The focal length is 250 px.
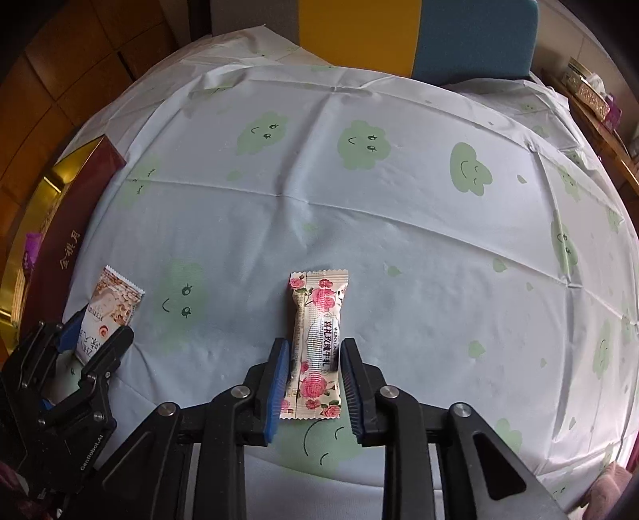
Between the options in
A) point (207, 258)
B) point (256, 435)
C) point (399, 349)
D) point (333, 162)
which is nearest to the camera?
point (256, 435)

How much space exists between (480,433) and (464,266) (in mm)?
121

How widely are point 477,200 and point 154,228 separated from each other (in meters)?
0.262

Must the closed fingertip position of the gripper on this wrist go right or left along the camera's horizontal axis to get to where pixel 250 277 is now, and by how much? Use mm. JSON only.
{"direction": "left", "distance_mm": 40}

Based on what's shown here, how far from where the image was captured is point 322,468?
107mm

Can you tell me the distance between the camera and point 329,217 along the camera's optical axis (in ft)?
0.524

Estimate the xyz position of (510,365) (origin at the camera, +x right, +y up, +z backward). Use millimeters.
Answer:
(131, -57, -117)

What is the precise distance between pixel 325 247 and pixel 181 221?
0.113m

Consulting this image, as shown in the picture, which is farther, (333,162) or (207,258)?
(333,162)

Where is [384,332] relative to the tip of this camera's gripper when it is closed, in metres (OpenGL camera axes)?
(0.039, 0.006, -0.004)

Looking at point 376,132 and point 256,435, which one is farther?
point 376,132

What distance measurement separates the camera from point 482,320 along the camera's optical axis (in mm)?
130

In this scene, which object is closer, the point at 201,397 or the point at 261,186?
the point at 201,397

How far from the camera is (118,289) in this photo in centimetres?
14.1

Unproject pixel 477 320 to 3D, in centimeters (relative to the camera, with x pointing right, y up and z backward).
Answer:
(10.5, -2.6, -13.0)

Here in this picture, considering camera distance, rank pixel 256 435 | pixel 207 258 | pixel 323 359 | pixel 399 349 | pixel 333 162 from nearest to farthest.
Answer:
pixel 256 435, pixel 323 359, pixel 399 349, pixel 207 258, pixel 333 162

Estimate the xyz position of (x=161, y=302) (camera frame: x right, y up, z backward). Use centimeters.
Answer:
(-10.5, -1.6, -14.7)

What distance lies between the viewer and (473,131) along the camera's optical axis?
0.603 ft

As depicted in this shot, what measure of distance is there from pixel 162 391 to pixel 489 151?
0.345 meters

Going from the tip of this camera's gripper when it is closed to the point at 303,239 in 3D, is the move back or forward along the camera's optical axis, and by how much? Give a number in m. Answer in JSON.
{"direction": "forward", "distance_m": 0.026}

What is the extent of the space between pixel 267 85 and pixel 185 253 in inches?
8.76

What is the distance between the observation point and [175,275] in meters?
0.153

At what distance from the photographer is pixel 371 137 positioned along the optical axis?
184 mm

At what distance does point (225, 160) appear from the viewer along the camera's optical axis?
0.607 ft

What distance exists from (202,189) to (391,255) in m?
0.154

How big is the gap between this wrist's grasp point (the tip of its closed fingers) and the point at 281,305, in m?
0.032

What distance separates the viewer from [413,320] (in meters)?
0.134
